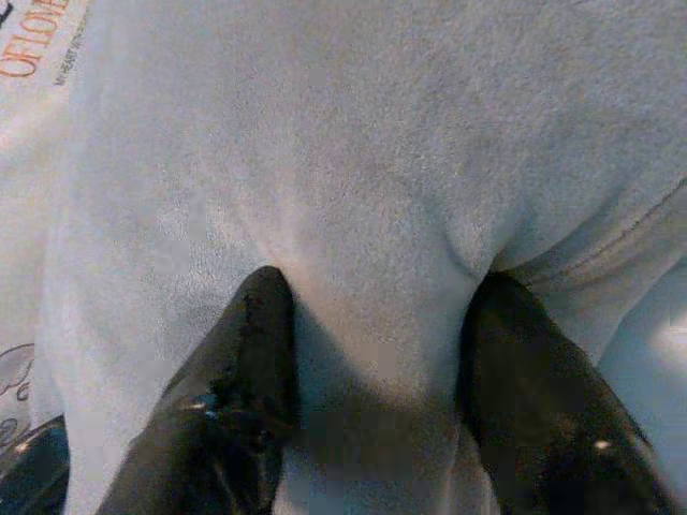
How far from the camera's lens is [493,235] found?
7.0 cm

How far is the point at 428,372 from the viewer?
0.08 metres

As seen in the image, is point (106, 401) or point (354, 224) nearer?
point (354, 224)

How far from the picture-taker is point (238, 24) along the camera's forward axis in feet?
0.33

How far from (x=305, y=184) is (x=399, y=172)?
0.061ft

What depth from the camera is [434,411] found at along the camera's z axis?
78 millimetres

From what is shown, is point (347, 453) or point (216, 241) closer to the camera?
point (347, 453)

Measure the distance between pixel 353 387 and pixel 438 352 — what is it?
1.7 centimetres

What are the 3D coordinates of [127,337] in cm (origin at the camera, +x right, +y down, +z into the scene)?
(-6.2, 2.4, 12.4)

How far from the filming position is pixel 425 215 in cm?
7.0

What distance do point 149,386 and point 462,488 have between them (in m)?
0.08

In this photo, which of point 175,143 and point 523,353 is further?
point 175,143

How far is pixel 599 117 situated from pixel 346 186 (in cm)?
4.2

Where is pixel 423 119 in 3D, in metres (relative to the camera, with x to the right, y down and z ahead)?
(0.013, -0.022, 0.071)

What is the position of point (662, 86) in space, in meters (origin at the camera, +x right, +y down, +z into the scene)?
(0.050, -0.026, 0.068)

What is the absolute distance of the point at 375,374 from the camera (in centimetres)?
7.7

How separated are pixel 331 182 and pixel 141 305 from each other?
0.249 feet

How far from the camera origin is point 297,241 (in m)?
0.08

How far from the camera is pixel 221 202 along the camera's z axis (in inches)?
4.00

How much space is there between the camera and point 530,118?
69mm

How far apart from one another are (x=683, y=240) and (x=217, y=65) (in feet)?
0.34
